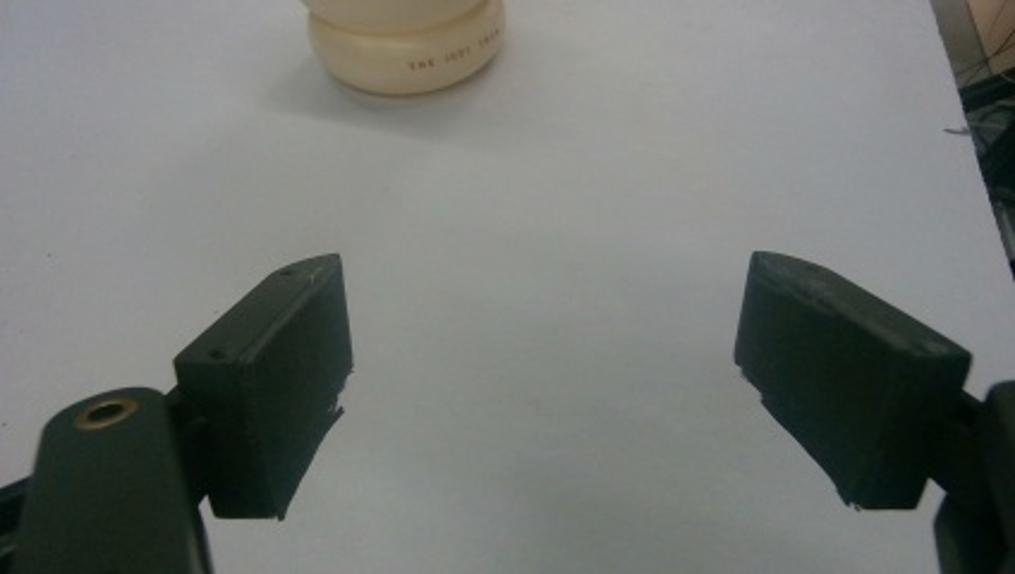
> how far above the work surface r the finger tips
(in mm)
To bring its tips level with the work surface, the hand must descend 63 mm.
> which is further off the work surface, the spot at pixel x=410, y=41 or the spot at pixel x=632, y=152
The one that's higher is the spot at pixel x=410, y=41.
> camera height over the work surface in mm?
The lens's height over the work surface is 159 mm.
